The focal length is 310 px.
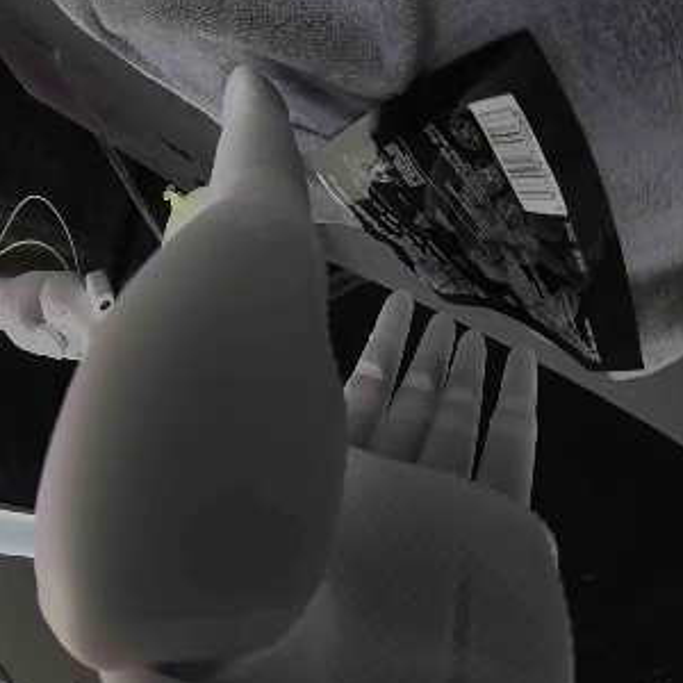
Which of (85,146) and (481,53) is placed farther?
(85,146)

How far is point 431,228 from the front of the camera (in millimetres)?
140

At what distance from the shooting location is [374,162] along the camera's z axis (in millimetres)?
121

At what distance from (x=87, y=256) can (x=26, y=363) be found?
50.0 cm

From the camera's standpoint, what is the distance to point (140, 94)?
0.182 meters

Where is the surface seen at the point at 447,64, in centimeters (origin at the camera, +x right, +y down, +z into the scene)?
(2.8, -5.3, 6.2)

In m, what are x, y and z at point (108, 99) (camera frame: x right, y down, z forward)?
(-0.237, -0.199, 0.218)

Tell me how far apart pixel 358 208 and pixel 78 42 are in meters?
0.216

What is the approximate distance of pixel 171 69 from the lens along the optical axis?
4.58 inches

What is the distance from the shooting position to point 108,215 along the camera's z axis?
890mm

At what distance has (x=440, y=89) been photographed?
0.070m

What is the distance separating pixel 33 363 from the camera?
35.12 inches

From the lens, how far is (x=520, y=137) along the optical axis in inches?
2.55

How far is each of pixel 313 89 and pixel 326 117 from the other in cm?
1.5

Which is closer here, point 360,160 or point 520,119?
point 520,119

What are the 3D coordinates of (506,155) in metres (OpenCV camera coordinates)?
(0.047, -0.039, 0.073)

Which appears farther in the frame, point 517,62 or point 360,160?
point 360,160

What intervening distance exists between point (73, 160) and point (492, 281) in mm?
1207

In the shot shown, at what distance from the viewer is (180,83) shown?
0.414ft

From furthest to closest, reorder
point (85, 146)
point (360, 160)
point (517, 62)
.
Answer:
point (85, 146), point (360, 160), point (517, 62)

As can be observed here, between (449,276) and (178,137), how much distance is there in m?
0.278

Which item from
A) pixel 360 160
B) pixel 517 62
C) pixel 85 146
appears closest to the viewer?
pixel 517 62

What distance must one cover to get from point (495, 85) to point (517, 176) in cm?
2.6
